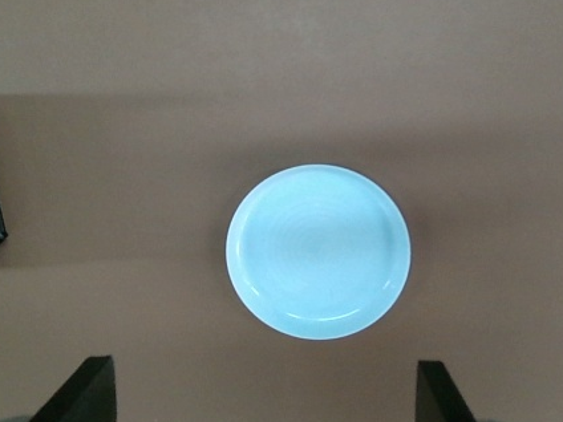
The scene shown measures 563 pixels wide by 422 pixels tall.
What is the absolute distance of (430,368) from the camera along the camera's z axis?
145mm

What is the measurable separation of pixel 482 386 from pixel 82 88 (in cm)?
52.4

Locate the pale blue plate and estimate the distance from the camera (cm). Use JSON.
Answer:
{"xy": [318, 251], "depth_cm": 53.5}

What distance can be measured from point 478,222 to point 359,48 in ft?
0.69

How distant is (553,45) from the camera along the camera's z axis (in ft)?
1.51

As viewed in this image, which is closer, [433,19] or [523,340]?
[433,19]

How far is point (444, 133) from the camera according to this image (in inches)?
19.34

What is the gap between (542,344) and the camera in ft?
1.76

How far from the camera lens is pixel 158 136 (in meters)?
0.52

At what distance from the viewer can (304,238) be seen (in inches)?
20.97

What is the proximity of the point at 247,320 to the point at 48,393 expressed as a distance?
0.834ft

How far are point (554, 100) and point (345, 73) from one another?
0.20m

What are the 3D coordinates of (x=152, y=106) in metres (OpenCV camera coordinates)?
(-0.129, -0.104, 0.513)

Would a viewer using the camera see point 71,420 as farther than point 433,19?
No

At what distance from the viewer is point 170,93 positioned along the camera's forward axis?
1.666ft

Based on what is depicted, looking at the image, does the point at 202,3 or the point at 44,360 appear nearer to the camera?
the point at 202,3

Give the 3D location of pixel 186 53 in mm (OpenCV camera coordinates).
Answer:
(-92, -153, 496)

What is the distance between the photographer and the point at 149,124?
1.700 ft
